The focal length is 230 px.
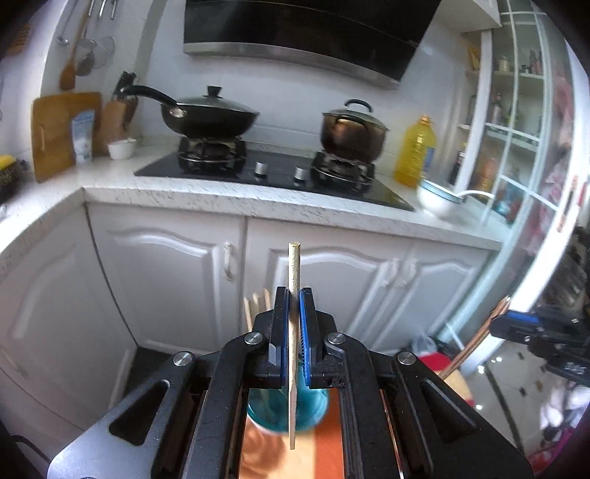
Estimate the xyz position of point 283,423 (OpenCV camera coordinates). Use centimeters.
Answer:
(-1.1, 23.9, 22.6)

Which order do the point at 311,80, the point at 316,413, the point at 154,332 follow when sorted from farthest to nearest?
the point at 311,80, the point at 154,332, the point at 316,413

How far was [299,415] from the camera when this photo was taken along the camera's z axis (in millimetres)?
254

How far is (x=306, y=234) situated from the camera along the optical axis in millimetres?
516

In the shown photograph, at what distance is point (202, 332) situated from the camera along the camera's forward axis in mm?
679

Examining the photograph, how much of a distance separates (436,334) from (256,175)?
107.2 centimetres

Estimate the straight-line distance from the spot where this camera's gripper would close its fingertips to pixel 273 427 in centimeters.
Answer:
21.1

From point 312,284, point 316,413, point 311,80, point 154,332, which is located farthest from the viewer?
point 311,80

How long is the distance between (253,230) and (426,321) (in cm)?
80.8

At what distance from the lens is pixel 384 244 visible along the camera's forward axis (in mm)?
552

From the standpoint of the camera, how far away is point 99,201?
0.390m

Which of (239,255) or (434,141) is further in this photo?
(434,141)

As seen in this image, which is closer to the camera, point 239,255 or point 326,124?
point 239,255

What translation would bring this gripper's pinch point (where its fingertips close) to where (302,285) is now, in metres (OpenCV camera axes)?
(0.028, 0.084, 0.468)

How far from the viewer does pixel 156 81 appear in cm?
69.3

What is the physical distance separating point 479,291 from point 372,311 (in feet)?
1.747

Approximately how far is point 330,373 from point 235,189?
0.438 m

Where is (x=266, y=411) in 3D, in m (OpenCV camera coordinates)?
(-0.036, 0.239, 0.252)

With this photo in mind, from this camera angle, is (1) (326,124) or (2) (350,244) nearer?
(2) (350,244)

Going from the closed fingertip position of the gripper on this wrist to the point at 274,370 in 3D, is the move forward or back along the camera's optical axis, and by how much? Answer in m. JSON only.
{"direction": "back", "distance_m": 0.058}

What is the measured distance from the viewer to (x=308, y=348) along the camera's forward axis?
0.081 m

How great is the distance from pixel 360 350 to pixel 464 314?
1072 mm

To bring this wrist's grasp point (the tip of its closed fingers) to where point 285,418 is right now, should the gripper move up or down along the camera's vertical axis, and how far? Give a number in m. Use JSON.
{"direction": "down", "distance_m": 0.206}

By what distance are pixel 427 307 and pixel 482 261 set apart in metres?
0.297

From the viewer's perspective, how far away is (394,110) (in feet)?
2.830

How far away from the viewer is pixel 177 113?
47.0 centimetres

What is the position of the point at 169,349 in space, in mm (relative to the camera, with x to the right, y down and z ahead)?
(-490, 436, 739)
